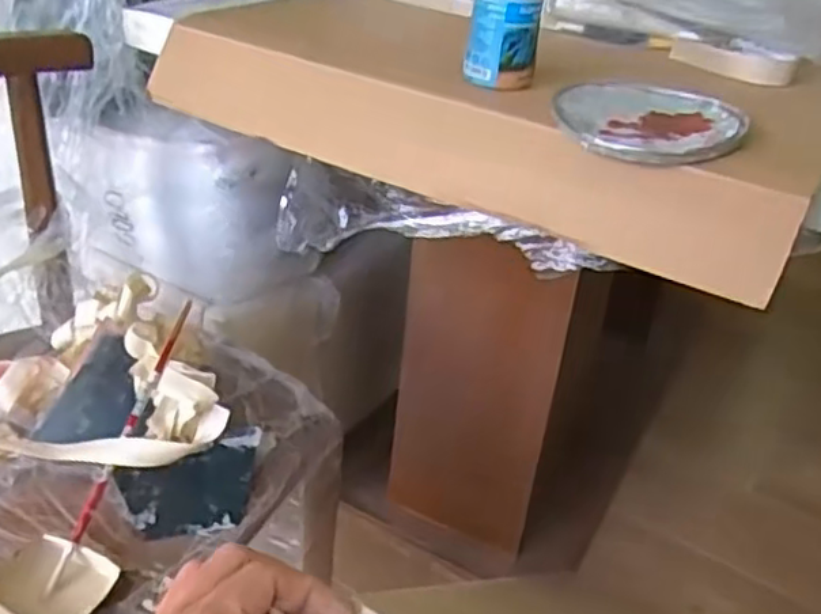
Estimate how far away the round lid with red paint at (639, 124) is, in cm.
66.2
